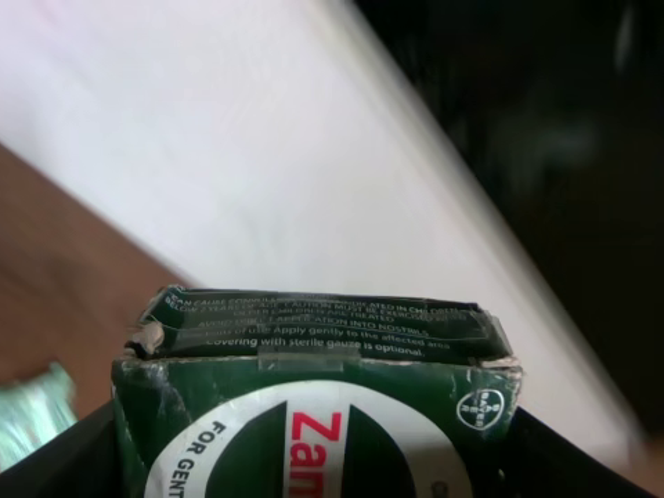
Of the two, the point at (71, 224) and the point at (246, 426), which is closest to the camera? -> The point at (246, 426).
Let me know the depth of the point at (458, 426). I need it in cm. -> About 7.0 centimeters.
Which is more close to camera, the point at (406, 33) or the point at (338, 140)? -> The point at (338, 140).
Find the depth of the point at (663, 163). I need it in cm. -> About 67.3 centimeters.
